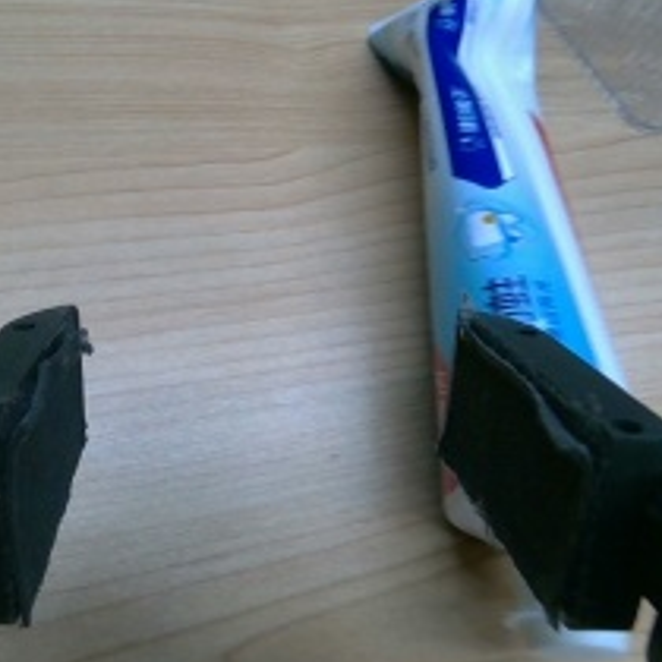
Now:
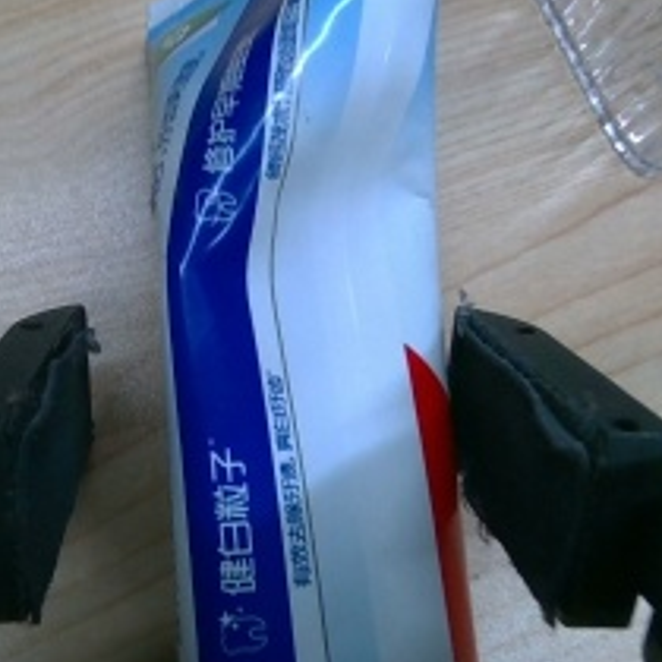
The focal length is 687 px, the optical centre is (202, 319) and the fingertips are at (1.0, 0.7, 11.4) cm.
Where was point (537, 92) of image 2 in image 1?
[577, 91]
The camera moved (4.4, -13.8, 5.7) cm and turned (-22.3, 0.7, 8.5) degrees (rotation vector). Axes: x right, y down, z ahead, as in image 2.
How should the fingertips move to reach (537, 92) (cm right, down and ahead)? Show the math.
Same point in image 1: (577, 91)
Lens distortion: small
Without the rotation = (577, 91) rotated by (22.3, -0.7, -8.5) degrees = (595, -342)
Shift in y = -342 - 92 = -434 px
Pixels from centre = -342 - 319 = -661 px
Depth = (focal length * move down - pixels from centre * move ahead) / shift = (687 * (-13.8) - (-661) * 5.7) / (-434) = (-9480.6 - (-3767.7)) / (-434) = -5712.9 / (-434) = 13.2 cm
Right of the camera = (x - centre x) * depth / focal length = (537 - 202) * 13.2 / 687 = 6.4 cm
Down from the camera = (y - centre y) * depth / focal length = (92 - 319) * 13.2 / 687 = -4.4 cm
Offset = (right, down, depth) - fingertips = (6.4, -4.4, 13.2) - (1.0, 0.7, 11.4) = (5.4, -5.1, 1.8) cm
Would closing now pinch that exact spot? no
